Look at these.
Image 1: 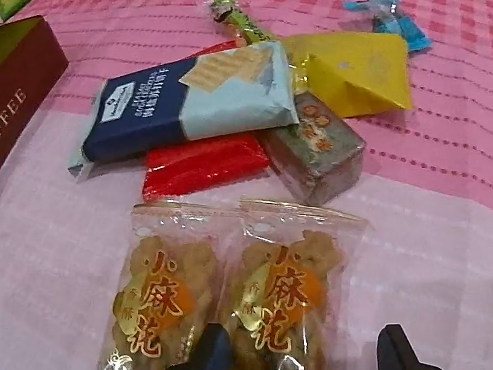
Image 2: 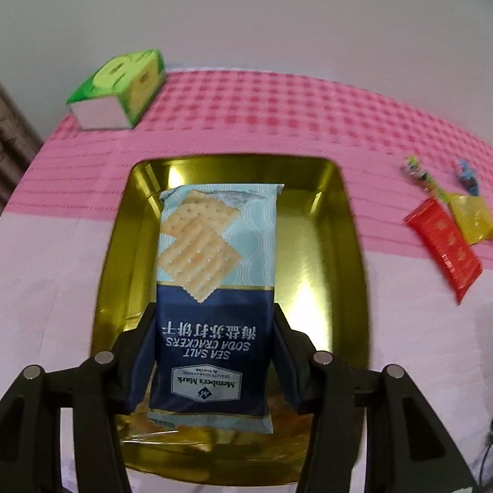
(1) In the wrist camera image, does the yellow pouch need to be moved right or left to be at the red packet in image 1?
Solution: Left
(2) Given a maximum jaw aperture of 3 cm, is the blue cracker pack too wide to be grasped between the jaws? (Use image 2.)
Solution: Yes
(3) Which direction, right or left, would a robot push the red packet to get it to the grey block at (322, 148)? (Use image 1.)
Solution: Right
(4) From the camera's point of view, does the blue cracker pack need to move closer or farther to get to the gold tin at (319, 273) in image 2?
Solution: Farther
